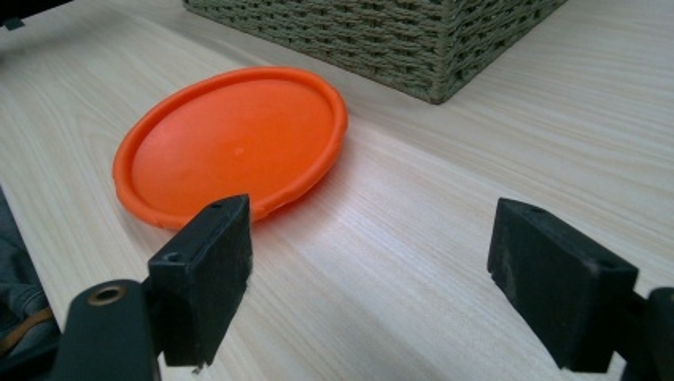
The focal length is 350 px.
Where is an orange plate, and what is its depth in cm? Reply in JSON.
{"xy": [242, 135], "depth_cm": 23.9}
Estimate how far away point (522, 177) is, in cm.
19.1
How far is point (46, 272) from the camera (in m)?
0.194
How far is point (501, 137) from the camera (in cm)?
21.4
